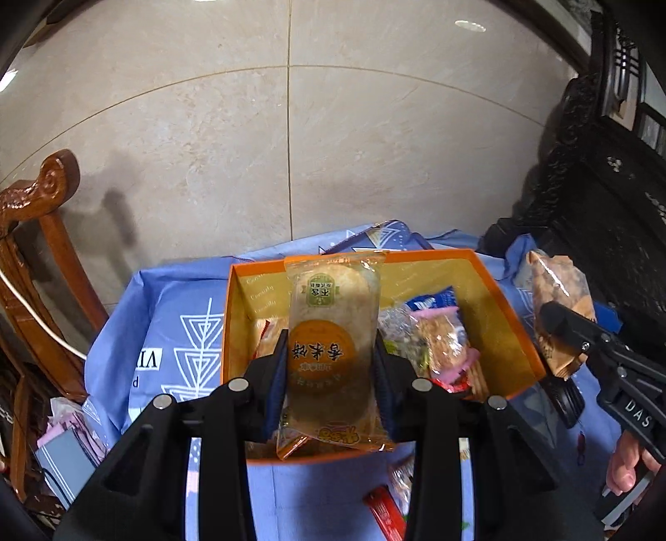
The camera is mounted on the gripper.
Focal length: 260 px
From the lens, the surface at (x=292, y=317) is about 4.4 in away.
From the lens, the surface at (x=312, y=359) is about 4.0 in away.
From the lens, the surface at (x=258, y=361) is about 3.8 in away.
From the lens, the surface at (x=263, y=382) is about 3.3 in away.
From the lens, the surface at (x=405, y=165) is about 14.8 in away.
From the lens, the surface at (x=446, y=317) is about 11.8 in away.
